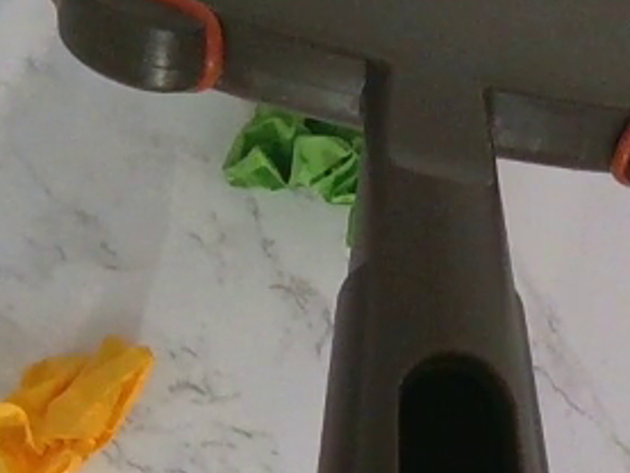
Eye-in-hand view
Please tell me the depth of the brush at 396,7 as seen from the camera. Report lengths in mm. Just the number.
150

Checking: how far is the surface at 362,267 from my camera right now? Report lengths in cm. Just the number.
10.7

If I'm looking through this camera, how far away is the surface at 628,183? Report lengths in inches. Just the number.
5.9

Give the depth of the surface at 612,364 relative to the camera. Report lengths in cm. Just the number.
31.2

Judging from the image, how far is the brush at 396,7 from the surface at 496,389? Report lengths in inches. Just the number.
3.2

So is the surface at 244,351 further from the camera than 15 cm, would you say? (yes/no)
Yes

